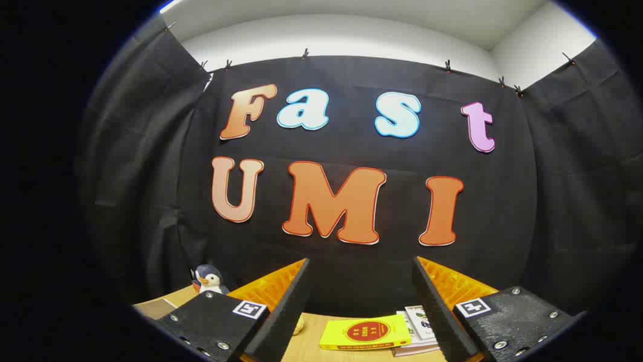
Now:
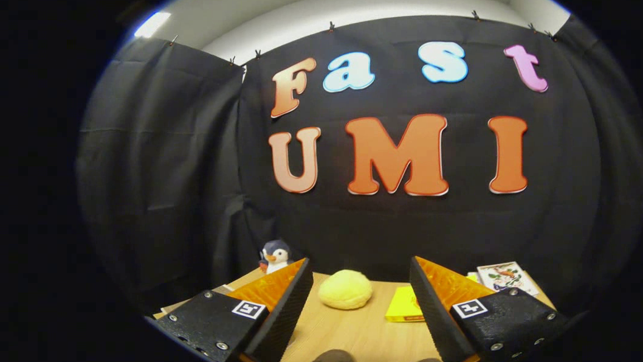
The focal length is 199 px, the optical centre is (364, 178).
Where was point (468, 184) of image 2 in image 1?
[399, 236]
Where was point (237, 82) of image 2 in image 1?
[199, 90]
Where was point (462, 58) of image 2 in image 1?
[417, 113]
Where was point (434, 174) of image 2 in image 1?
[367, 225]
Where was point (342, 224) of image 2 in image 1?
[272, 260]
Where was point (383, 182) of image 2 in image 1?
[317, 227]
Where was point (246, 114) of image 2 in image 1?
[197, 127]
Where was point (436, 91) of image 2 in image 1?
[383, 144]
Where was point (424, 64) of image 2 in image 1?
[378, 115]
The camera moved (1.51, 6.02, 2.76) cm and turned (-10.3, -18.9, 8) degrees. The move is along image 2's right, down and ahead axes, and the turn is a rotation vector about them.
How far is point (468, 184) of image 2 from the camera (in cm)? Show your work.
Same point in image 1: (399, 236)
Lens distortion: too large to triangulate
Depth ≈ 60.9 cm
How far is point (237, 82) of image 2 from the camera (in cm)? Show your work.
Same point in image 1: (199, 90)
Lens distortion: too large to triangulate
Depth ≈ 108.3 cm
